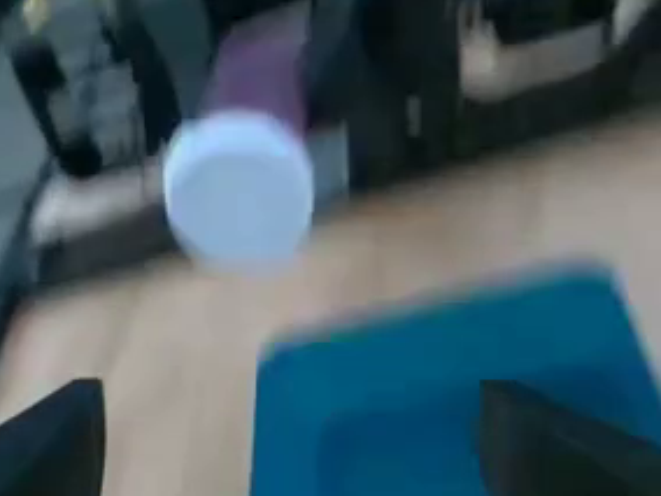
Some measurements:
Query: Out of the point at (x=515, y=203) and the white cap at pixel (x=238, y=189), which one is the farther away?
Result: the point at (x=515, y=203)
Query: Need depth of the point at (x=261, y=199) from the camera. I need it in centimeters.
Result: 13.1 cm
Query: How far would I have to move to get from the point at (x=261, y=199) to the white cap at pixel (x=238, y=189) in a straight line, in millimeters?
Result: 4 mm
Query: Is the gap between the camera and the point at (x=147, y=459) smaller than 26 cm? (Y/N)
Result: N
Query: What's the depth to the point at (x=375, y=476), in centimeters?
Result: 40.9 cm
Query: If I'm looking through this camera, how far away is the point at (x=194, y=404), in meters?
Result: 0.498 m
